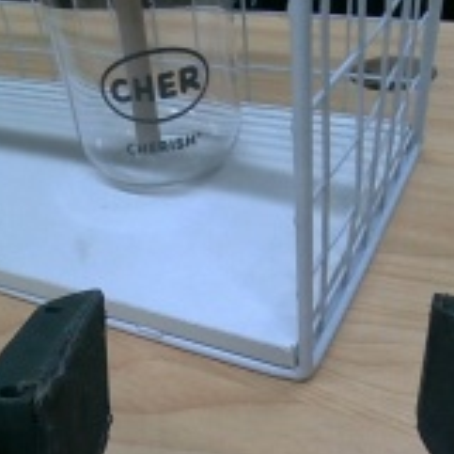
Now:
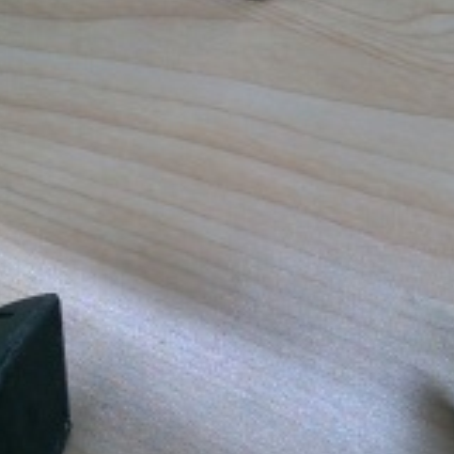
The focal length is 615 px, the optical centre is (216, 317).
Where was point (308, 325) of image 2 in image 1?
out of view
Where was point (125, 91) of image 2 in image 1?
out of view
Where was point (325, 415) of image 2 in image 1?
out of view
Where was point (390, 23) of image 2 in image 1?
[411, 396]
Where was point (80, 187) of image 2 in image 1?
out of view
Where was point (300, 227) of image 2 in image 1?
out of view
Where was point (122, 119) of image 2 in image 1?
out of view
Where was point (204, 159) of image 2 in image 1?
out of view
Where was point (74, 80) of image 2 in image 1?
out of view
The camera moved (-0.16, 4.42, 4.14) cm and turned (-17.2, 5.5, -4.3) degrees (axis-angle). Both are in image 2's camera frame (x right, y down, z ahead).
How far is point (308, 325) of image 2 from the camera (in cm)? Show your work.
Match in image 1: out of view, so can't triangulate
Estimated depth ≈ 11.4 cm
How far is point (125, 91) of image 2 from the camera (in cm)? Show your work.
Match in image 1: out of view, so can't triangulate
Estimated depth ≈ 14.2 cm
